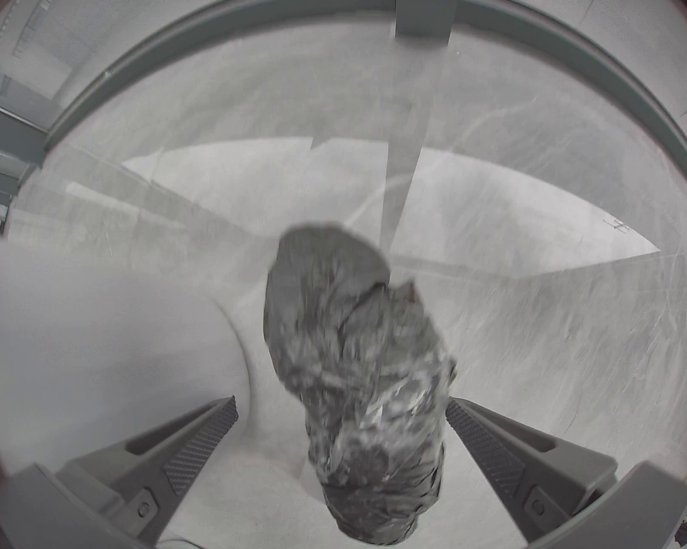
Relative to the camera, pixel x=407, y=314 sits at a depth of 10 cm.
Pixel x=314, y=405 appears at a camera distance of 8 cm.
Looking through the camera, pixel x=385, y=427 is about 7 cm away.
Taking depth into account, pixel x=407, y=314 and pixel x=362, y=376 are 4 cm apart.
Between pixel x=376, y=361 and pixel x=330, y=393, the distance is 2 cm.
